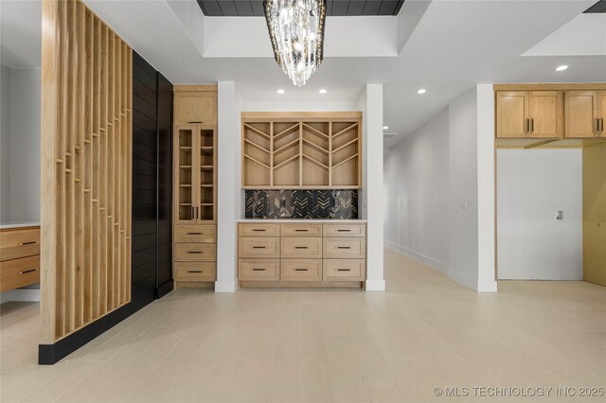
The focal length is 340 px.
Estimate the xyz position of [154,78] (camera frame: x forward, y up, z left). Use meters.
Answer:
(4.06, 1.46, 1.76)

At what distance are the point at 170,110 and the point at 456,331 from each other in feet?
13.7

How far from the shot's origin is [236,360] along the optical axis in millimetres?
2387

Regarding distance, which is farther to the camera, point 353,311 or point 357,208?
point 357,208

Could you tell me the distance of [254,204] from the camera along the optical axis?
17.3 ft

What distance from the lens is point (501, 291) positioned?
4414mm

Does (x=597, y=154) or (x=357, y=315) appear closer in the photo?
(x=357, y=315)

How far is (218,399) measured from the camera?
1.90 meters

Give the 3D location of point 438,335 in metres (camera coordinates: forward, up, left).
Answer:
(2.89, -1.13, -1.15)

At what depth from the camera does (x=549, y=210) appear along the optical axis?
5.11m

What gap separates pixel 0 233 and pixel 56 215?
4.60ft

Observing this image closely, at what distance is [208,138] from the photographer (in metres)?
4.70

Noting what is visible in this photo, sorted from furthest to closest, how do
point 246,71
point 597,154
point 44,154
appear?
point 597,154 → point 246,71 → point 44,154

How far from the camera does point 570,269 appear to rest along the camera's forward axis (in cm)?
508

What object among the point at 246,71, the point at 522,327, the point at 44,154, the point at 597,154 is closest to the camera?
the point at 44,154

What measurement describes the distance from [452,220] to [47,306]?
16.2 ft

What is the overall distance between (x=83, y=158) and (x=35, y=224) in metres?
1.60

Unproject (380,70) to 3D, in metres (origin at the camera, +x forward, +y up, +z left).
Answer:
(4.09, 1.57, -0.92)

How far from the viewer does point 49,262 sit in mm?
2338

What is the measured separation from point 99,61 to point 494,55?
385cm

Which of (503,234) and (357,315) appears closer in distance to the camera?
(357,315)

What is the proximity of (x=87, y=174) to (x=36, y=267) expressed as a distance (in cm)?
172

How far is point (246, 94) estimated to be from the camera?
4.99 meters
